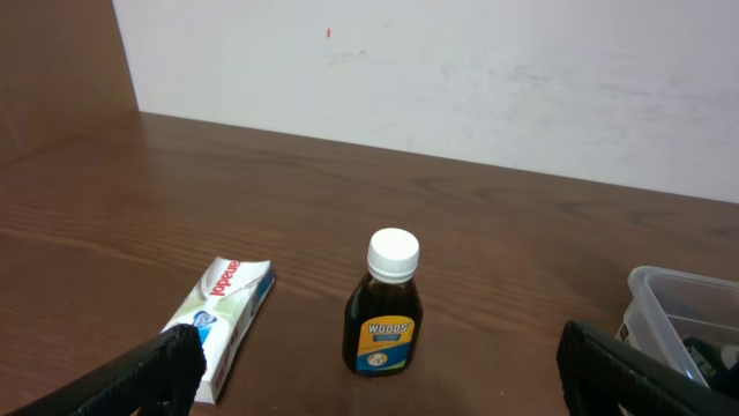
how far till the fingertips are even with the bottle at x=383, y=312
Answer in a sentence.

The approach depth from the fingertips to the bottle at x=383, y=312 is about 10.9 centimetres.

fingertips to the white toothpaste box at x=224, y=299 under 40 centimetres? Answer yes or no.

yes

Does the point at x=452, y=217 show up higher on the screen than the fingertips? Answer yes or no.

Yes.

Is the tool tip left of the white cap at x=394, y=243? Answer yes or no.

yes

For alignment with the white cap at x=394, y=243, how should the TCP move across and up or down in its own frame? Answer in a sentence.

The in-plane displacement from the gripper axis to the white cap at x=394, y=243 amounts to 1.3 centimetres to the right and 4.3 centimetres down.

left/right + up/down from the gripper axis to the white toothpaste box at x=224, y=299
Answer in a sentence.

Aligning the claw with the white toothpaste box at x=224, y=299 in gripper coordinates takes 11.0 centimetres to the left and 11.0 centimetres down.

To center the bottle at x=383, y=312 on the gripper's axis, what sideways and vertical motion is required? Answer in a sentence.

The in-plane displacement from the gripper axis to the bottle at x=383, y=312 amounts to 0.7 centimetres to the right and 8.7 centimetres down.

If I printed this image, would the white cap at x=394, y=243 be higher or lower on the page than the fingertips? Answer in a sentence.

In the image, the white cap at x=394, y=243 appears higher than the fingertips.

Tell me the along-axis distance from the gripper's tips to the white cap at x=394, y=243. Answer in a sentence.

The forward distance from the fingertips along the gripper's axis to the white cap at x=394, y=243 is 12.0 centimetres.

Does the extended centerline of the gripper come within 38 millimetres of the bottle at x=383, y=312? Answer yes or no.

no

